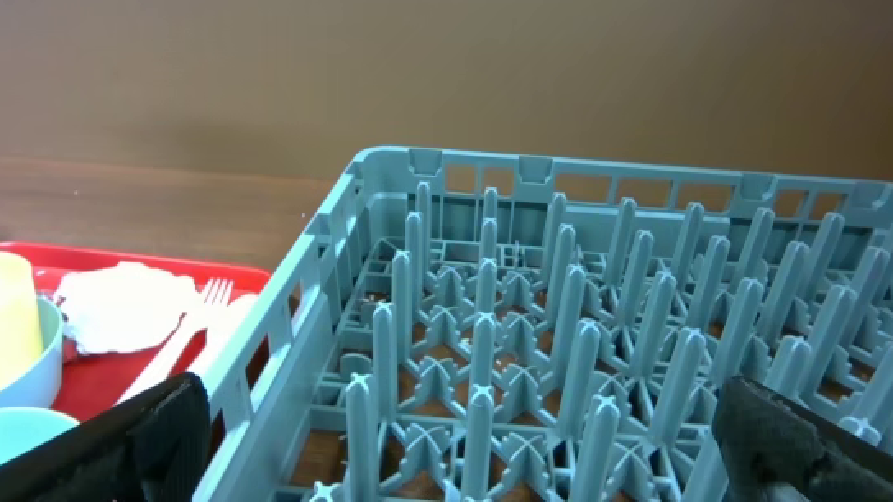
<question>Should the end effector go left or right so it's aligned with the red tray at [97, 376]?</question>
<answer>Easy: left.</answer>
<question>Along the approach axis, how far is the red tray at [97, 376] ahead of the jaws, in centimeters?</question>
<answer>18.4cm more.</answer>
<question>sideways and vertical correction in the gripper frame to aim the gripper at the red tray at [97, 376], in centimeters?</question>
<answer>Move the gripper 23.2cm left and 16.5cm down.</answer>
